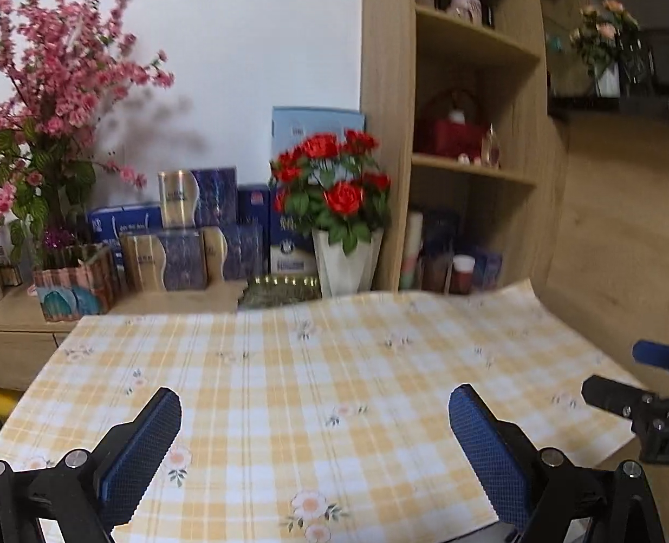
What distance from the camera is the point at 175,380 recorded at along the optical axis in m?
0.466

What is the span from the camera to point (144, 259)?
811 mm

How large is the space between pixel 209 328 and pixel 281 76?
78.1 cm

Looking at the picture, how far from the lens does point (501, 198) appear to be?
0.946 metres

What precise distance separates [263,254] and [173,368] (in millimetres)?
503

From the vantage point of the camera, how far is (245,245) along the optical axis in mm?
903

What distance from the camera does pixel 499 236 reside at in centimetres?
97.5

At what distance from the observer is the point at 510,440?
0.075m

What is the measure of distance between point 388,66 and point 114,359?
0.900m

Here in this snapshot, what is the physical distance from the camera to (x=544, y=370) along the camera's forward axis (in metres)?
0.543

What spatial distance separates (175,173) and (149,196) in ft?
0.812

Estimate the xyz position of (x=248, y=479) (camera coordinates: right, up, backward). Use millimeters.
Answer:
(-96, -237, -319)

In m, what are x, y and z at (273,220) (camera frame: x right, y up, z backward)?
(-0.176, 0.150, -0.949)

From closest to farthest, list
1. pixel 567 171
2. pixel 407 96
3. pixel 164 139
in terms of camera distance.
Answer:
pixel 407 96, pixel 567 171, pixel 164 139

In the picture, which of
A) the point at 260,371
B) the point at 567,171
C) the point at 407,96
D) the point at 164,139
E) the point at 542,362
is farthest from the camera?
the point at 164,139

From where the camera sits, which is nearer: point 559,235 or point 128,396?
point 128,396

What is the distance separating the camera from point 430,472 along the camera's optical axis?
34.1cm

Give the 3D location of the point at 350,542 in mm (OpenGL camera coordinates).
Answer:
(22, -269, -252)

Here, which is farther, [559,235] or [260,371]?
[559,235]

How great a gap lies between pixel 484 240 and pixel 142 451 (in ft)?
3.745

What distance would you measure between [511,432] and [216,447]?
1.258ft

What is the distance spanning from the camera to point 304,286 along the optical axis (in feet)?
3.049

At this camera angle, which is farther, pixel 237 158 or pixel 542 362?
pixel 237 158
